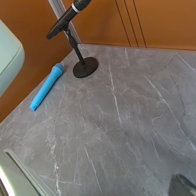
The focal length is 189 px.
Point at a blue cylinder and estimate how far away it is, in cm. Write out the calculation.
Pixel: (46, 86)
Endpoints: (32, 110), (61, 64)
Size in pixels = √((61 - 32)² + (110 - 64)²) = 54 px
Physical size ≈ 23.0 cm
Distance = focal length · physical size / size in pixels = 189 · 23.0 / 54 = 80.5 cm
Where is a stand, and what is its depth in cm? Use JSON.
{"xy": [86, 67], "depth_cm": 81.2}
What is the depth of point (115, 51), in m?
0.829
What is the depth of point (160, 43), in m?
0.717
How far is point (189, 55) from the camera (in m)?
0.616
